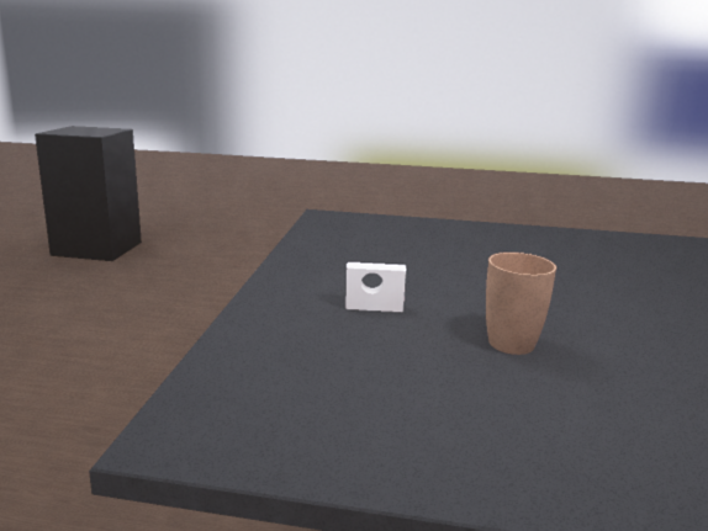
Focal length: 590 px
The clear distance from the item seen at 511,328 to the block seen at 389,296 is 12.1 centimeters.
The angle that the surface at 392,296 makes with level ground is 90°.
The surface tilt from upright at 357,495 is 90°.
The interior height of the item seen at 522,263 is 11.0 centimeters.
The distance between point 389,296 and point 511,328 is 18.8 centimeters.
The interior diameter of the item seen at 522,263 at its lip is 7.7 centimeters.
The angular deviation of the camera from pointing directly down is 69°.
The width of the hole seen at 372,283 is 3.3 centimeters.
